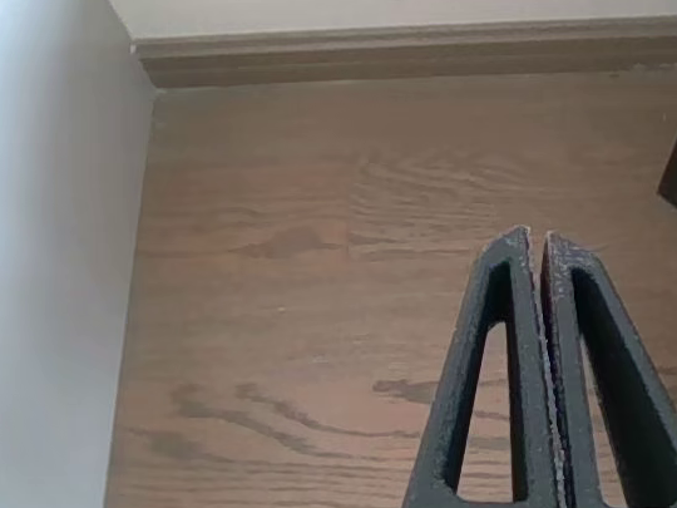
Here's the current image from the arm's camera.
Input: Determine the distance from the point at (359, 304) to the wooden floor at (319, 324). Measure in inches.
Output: Around 2.0in.
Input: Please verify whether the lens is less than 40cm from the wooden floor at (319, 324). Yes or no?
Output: No.
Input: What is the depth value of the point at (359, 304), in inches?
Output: Around 37.4in.
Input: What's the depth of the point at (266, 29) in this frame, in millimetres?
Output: Around 1012mm.
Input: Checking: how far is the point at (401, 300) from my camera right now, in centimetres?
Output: Around 94.0cm.
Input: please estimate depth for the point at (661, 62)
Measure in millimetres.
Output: Around 984mm.
